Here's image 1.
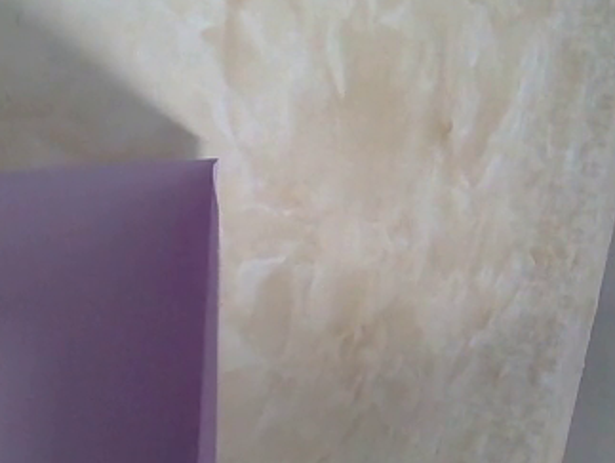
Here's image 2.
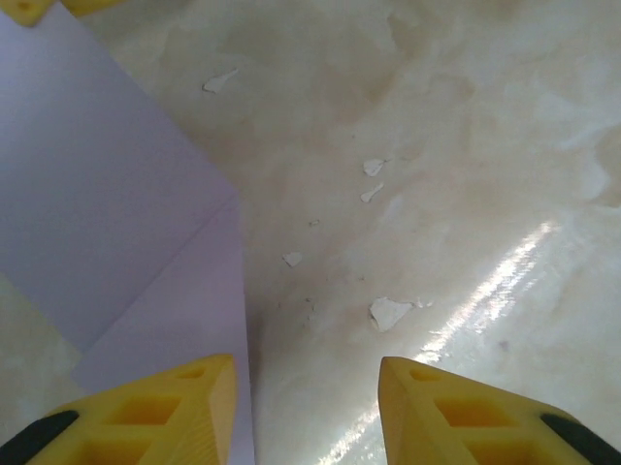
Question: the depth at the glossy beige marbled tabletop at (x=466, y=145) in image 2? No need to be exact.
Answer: It's roughly 6 inches from the lens.

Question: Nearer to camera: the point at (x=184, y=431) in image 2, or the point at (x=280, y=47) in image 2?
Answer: The point at (x=184, y=431) in image 2, it seems.

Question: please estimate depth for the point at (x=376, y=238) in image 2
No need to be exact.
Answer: The point at (x=376, y=238) in image 2 sits about 6 inches away.

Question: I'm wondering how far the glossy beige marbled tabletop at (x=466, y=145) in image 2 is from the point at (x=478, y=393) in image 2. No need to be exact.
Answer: It comes to 4 inches.

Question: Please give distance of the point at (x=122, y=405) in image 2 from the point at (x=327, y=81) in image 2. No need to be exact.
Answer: Roughly 5 inches.

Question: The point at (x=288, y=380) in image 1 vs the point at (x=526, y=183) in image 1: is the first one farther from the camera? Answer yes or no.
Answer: No

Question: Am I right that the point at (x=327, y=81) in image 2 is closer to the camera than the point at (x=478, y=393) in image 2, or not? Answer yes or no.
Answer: No

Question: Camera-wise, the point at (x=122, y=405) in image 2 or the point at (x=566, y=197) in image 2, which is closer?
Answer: The closer one is the point at (x=122, y=405) in image 2.

